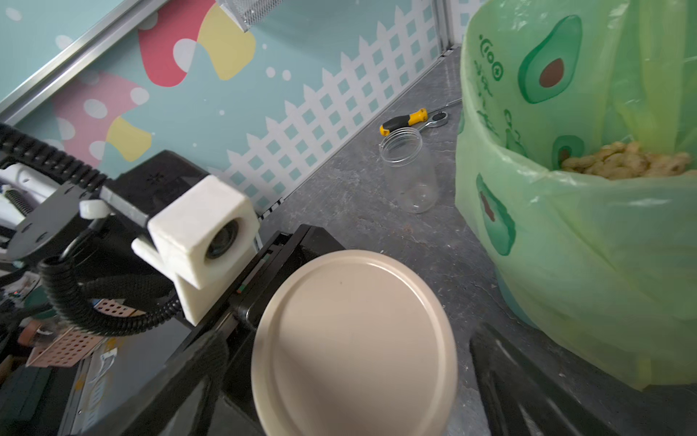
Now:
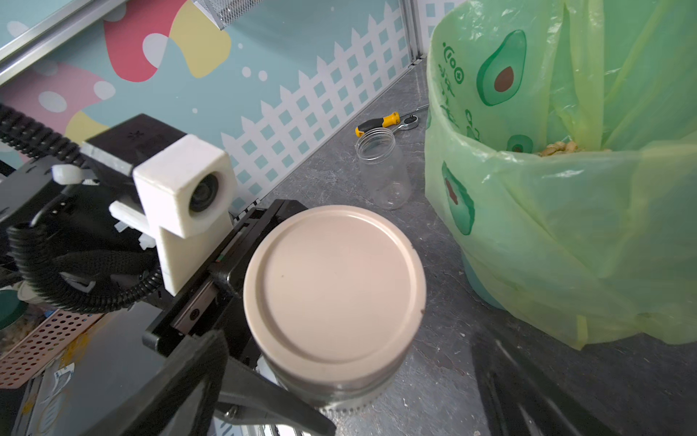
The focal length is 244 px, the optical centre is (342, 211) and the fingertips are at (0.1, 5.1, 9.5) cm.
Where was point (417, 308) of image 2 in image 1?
[449, 366]
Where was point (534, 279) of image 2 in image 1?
[587, 313]
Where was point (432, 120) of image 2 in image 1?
[465, 125]
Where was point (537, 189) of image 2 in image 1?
[602, 217]
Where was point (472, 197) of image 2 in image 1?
[513, 218]
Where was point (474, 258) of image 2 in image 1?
[512, 280]
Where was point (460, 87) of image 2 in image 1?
[498, 85]
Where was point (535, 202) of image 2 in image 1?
[598, 232]
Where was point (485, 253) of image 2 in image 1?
[526, 278]
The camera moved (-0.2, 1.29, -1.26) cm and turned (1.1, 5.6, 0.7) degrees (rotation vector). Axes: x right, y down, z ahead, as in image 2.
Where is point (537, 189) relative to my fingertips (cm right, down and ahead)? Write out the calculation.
Match in image 1: (602, 217)
Lens distortion: small
Without the rotation = (602, 217) rotated by (-1.1, -5.6, -0.7) degrees = (556, 218)
Shift in y = 218 - 189 = 29 px
Pixels from centre = 218 - 211 = 7 px
Depth = (focal length * move down - pixels from centre * move ahead) / shift = (244 * 1.29 - 7 * (-1.26)) / 29 = (314.76 - (-8.82)) / 29 = 323.58 / 29 = 11.2 cm
Right of the camera = (x - centre x) * depth / focal length = (537 - 342) * 11.2 / 244 = 9.0 cm
Down from the camera = (y - centre y) * depth / focal length = (189 - 211) * 11.2 / 244 = -1.0 cm
From the fingertips = (right, down, depth) - fingertips = (9.0, -1.0, 11.2) - (0.1, 5.1, 9.5) = (8.9, -6.1, 1.7) cm
Between the fingers? no
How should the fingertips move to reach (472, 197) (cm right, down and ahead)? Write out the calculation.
Match in image 1: (513, 218)
Lens distortion: small
Without the rotation = (513, 218) rotated by (-1.1, -5.6, -0.7) degrees = (480, 220)
Shift in y = 220 - 197 = 23 px
Pixels from centre = 220 - 211 = 9 px
Depth = (focal length * move down - pixels from centre * move ahead) / shift = (244 * 1.29 - 9 * (-1.26)) / 23 = (314.76 - (-11.34)) / 23 = 326.1 / 23 = 14.2 cm
Right of the camera = (x - centre x) * depth / focal length = (472 - 342) * 14.2 / 244 = 7.6 cm
Down from the camera = (y - centre y) * depth / focal length = (197 - 211) * 14.2 / 244 = -0.8 cm
From the fingertips = (right, down, depth) - fingertips = (7.6, -0.8, 14.2) - (0.1, 5.1, 9.5) = (7.5, -5.9, 4.7) cm
Between the fingers? no
